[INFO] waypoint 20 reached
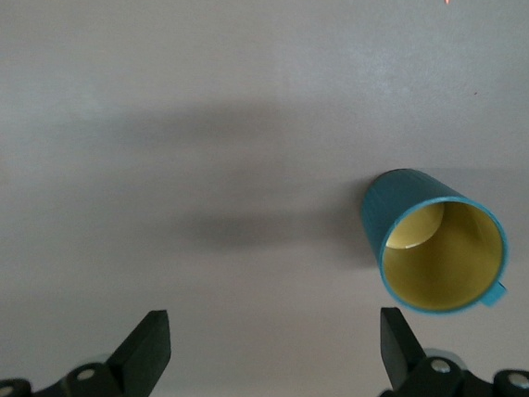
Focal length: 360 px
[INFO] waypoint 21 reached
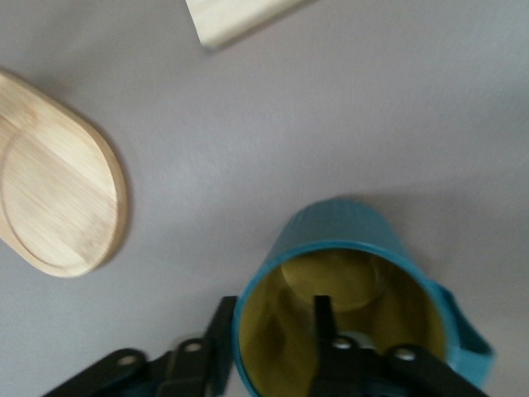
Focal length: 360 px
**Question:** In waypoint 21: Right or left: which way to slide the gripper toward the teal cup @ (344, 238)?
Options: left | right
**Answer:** right

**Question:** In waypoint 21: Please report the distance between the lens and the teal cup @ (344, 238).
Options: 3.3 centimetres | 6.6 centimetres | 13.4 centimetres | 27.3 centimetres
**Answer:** 13.4 centimetres

